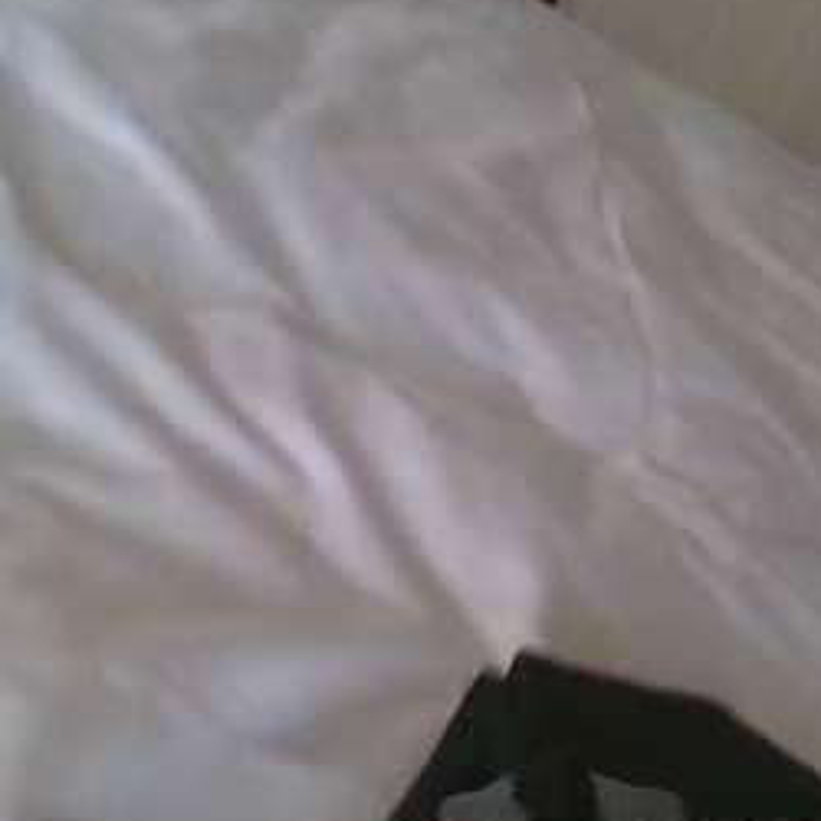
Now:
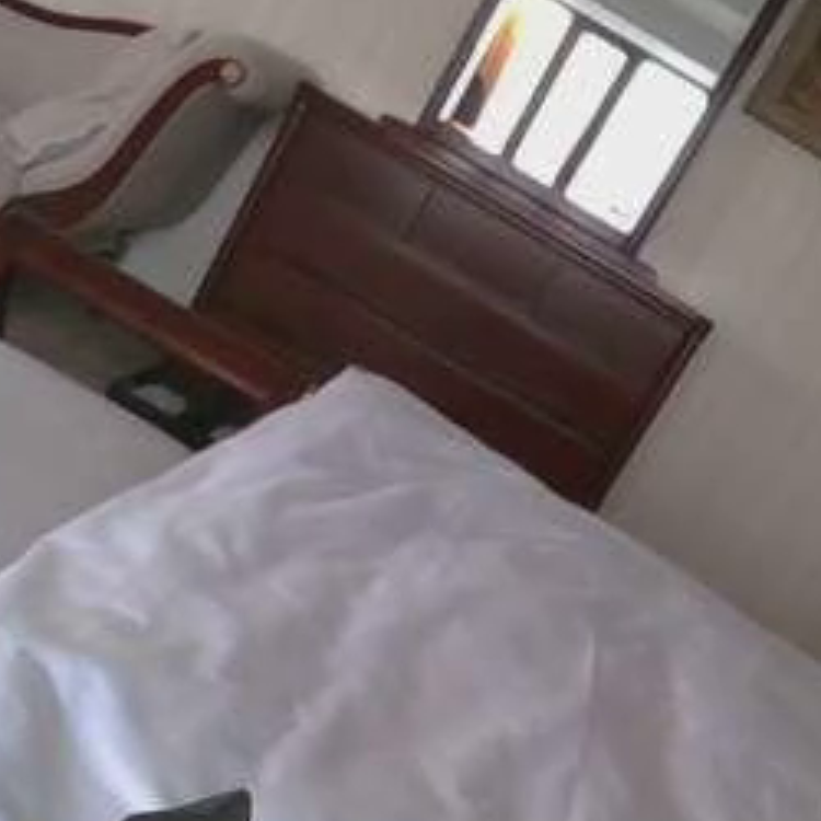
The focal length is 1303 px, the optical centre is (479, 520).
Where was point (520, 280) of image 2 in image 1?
out of view
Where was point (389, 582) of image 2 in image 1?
[347, 23]
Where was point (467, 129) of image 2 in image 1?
out of view
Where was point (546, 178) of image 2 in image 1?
out of view
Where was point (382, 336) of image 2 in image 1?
out of view
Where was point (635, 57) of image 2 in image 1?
out of view
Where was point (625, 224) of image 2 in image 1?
out of view
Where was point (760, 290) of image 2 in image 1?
out of view
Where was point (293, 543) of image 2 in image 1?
out of view
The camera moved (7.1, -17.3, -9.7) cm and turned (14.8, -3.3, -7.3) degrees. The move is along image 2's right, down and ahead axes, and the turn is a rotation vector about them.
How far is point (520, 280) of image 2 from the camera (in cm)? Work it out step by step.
Match in image 1: out of view, so can't triangulate
Depth by eye ≈ 316.2 cm
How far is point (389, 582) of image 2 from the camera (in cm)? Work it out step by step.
Match in image 1: (347, 23)
Lens distortion: small
Corrected for the turn = (347, 23) rotated by (-14.8, 3.3, 7.3) degrees = (468, 374)
Shift in y = 374 - 582 = -208 px
Pixels from centre = 374 - 520 = -146 px
Depth = (focal length * move down - pixels from centre * move ahead) / shift = (1303 * (-17.3) - (-146) * (-9.7)) / (-208) = (-22541.9 - 1416.2) / (-208) = -23958.1 / (-208) = 115.2 cm
